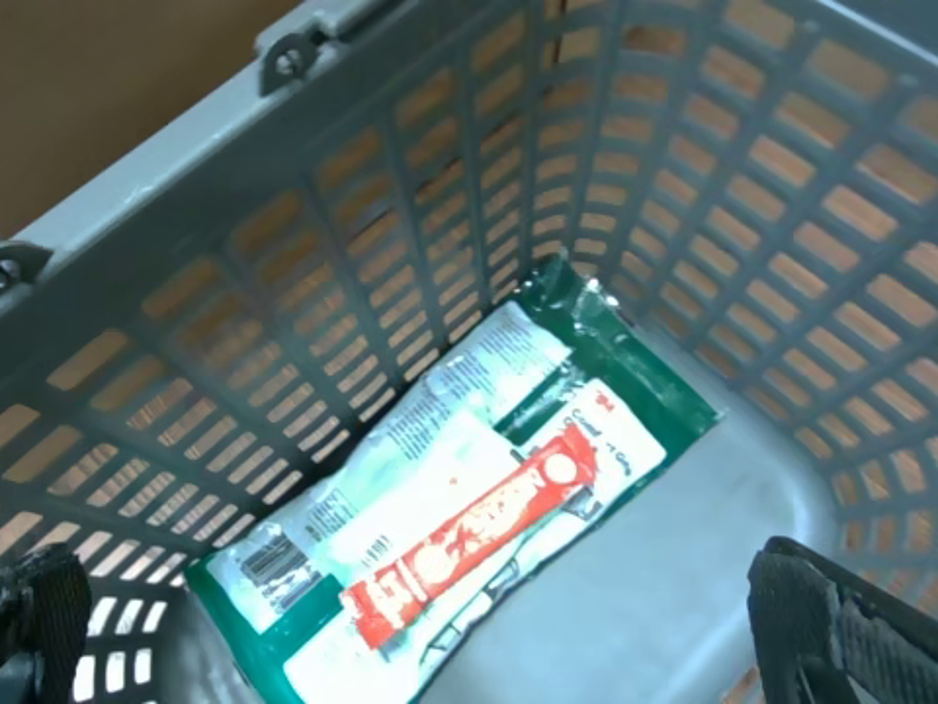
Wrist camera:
In the camera image, which side of the hand is the red packet at (389, 597) on: right or left? Answer in JSON.
=> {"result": "left"}
Can you tell me whether moving the gripper 35 centimeters forward would bring its fingertips beyond the red packet at (389, 597)? Answer in JSON.
=> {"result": true}
With respect to the green wipes pack at (550, 368), is the red packet at (389, 597) on the right or the left as seen in the photo? Answer in JSON.
=> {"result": "left"}
Up or down in the image: which way must the green wipes pack at (550, 368) move to reach the red packet at (389, 597)? Answer in JSON.
=> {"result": "down"}
